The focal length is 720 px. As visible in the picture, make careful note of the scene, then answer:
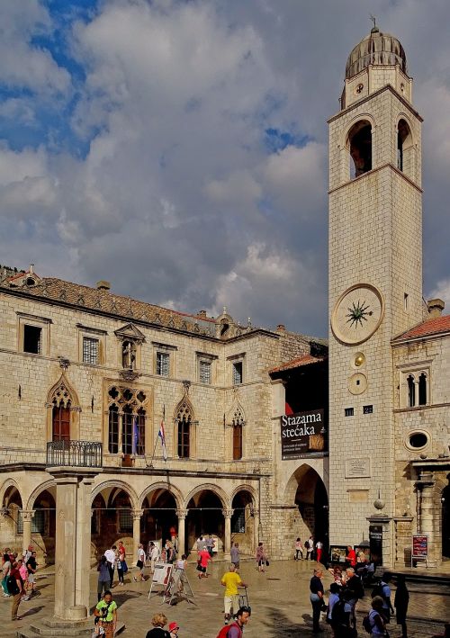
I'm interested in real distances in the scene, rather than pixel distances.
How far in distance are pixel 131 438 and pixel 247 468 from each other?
6541 mm

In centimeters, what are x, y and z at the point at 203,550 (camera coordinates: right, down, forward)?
(-84, 922, 2875)

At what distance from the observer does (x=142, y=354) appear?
3734cm

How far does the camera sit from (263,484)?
123 feet

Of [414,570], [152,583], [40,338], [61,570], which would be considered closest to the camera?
[61,570]

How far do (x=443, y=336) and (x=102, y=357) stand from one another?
16.3 m

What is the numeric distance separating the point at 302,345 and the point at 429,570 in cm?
1678

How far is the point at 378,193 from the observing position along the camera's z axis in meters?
32.8

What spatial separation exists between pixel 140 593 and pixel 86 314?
50.7 feet

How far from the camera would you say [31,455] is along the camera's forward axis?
32.0 metres

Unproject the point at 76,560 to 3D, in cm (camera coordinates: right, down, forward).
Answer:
(-358, 583, 1745)

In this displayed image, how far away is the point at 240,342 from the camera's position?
40.5 m

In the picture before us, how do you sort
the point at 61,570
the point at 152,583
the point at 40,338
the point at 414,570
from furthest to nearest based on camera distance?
the point at 40,338 > the point at 414,570 > the point at 152,583 > the point at 61,570

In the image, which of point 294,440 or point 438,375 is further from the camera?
point 294,440

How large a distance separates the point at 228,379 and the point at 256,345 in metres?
3.08

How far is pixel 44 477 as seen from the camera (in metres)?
29.0

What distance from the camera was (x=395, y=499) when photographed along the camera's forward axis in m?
30.2

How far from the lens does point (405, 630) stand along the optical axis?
15930 millimetres

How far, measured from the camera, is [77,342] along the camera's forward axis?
34.9 meters

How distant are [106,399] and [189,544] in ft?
29.7

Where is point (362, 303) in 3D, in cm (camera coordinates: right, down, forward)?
(621, -69, 3266)

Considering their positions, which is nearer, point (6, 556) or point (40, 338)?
point (6, 556)

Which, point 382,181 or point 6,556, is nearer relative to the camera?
point 6,556
